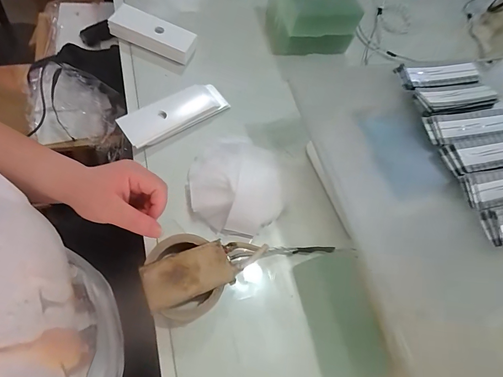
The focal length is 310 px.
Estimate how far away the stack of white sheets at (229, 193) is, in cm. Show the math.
Edges: (235, 137), (235, 235)
Actual span ≈ 13.8 cm
Span in pixels = 235 - 137 = 98 px
Depth = focal length · actual span / span in pixels = 310 · 13.8 / 98 = 43.7 cm
